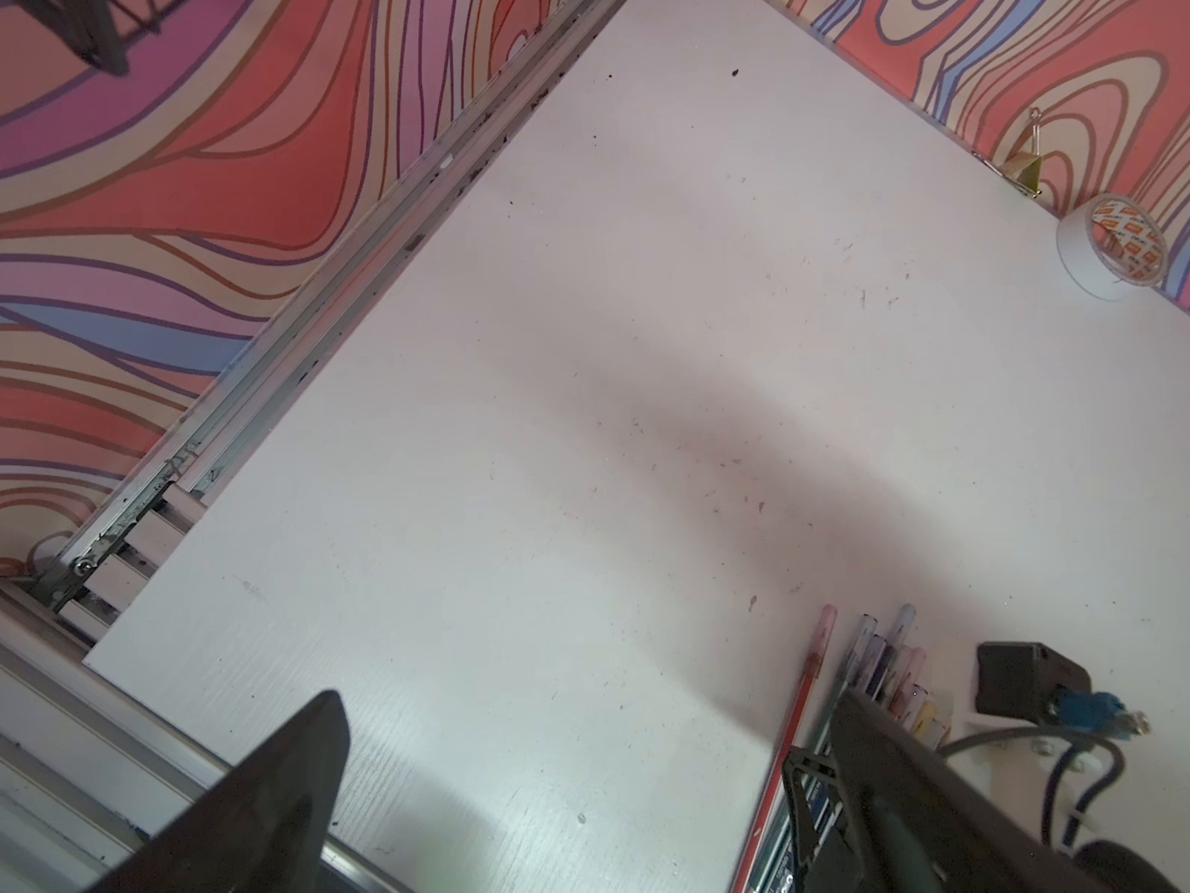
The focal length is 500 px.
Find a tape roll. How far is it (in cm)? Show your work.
Pixel: (1107, 234)
Endpoints: (1093, 197), (1130, 293)
Span in pixels = √((1130 − 1093)² + (293 − 197)²) = 103 px
Physical span ≈ 9.2 cm
Distance = focal length × physical span / span in pixels = 500 × 9.2 / 103 = 44.7 cm
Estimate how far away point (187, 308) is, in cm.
29.8
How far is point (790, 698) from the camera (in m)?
0.34
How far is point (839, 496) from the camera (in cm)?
37.4
